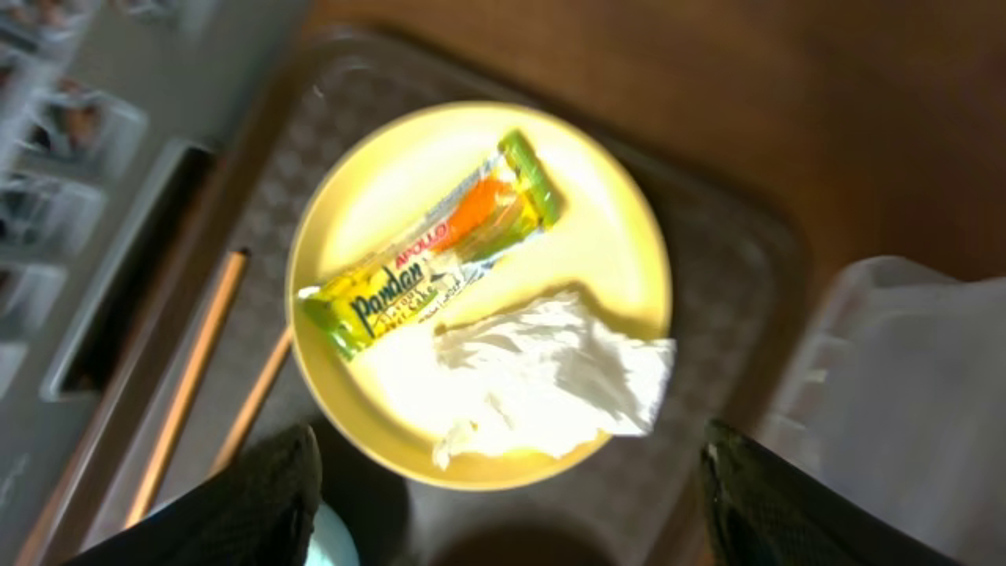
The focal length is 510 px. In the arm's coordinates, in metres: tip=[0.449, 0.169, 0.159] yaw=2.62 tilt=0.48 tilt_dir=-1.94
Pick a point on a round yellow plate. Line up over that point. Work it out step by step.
Round yellow plate: pixel (599, 253)
Spot straight below the gripper: (525, 363)
Error right in the picture ≈ 0.036 m
Error up in the picture ≈ 0.055 m
Picture right, in the arm's axes = (cos(yaw), sin(yaw)) = (cos(2.62), sin(2.62)) = (-0.867, 0.498)
Picture up, in the arm's axes = (-sin(yaw), cos(yaw)) = (-0.498, -0.867)
Move = error right × picture right + error up × picture up = 0.036 × (-0.867, 0.498) + 0.055 × (-0.498, -0.867) = (-0.059, -0.030) m
Goal = tip + move = (0.449, 0.169) + (-0.059, -0.030) = (0.390, 0.139) m
Distance to move = √((-0.059)² + (-0.030)²) = 0.066 m
Lined up to begin with (within 0.02 m)? 0.066 ≥ 0.02, so no
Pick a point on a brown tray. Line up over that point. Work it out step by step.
Brown tray: pixel (368, 77)
Spot straight below the gripper: (525, 363)
Error right in the picture ≈ -0.085 m
Error up in the picture ≈ 0.150 m
Picture right, in the arm's axes = (cos(yaw), sin(yaw)) = (cos(2.62), sin(2.62)) = (-0.867, 0.498)
Picture up, in the arm's axes = (-sin(yaw), cos(yaw)) = (-0.498, -0.867)
Move = error right × picture right + error up × picture up = -0.085 × (-0.867, 0.498) + 0.150 × (-0.498, -0.867) = (-0.001, -0.172) m
Goal = tip + move = (0.449, 0.169) + (-0.001, -0.172) = (0.448, -0.003) m
Distance to move = √((-0.001)² + (-0.172)²) = 0.172 m
Lined up to begin with (within 0.02 m)? 0.172 ≥ 0.02, so no
